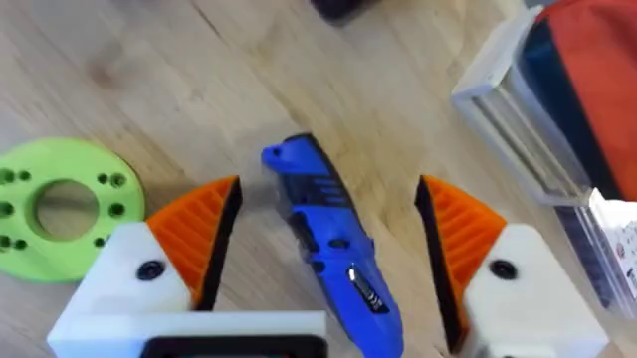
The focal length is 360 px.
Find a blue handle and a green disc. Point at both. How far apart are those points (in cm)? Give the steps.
Blue handle: pixel (336, 244), depth ≈ 24.7 cm
Green disc: pixel (47, 162), depth ≈ 21.9 cm
Offset in the image plane ≈ 18.4 cm
Depth offset = 24.7 - 21.9 = 2.8 cm
Total distance = √(offset in the image plane² + depth offset²) = √(18.4² + 2.8²) = 18.6 cm
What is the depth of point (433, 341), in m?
0.361
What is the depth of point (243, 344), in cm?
9.0
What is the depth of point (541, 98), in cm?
35.2
